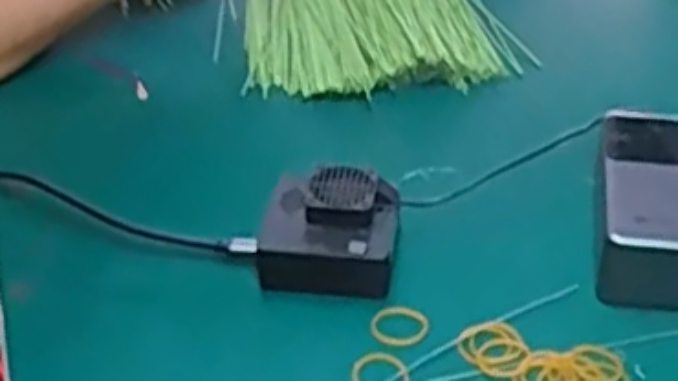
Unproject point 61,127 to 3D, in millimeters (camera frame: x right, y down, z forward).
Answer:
(-198, -45, 806)

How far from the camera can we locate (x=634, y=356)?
0.61 metres

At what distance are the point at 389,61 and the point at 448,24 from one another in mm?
67

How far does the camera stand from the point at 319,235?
0.65m

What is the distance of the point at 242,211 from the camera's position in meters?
0.78

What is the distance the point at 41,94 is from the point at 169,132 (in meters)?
0.10

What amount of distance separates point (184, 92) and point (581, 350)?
36.2 centimetres

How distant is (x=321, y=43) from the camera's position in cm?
83.3

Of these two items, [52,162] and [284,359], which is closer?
[284,359]

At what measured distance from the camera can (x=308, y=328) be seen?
2.077 feet

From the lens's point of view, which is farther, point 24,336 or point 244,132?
point 244,132

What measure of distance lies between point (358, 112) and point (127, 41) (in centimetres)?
19.2

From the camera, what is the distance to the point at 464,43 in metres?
0.82

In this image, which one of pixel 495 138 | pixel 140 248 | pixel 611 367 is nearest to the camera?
pixel 611 367

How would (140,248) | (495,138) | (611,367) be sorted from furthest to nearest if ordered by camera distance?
1. (495,138)
2. (140,248)
3. (611,367)

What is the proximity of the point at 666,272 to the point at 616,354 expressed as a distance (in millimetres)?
55

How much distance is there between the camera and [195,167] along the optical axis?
31.37 inches

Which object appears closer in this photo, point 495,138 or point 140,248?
point 140,248

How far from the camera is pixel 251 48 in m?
0.84

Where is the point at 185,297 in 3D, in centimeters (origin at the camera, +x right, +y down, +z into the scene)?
(-8.9, 6.2, 65.2)

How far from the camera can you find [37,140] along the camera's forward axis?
0.80 m

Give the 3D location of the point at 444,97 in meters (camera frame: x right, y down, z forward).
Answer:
(0.076, -0.067, 0.797)

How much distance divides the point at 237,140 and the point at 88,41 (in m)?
0.15
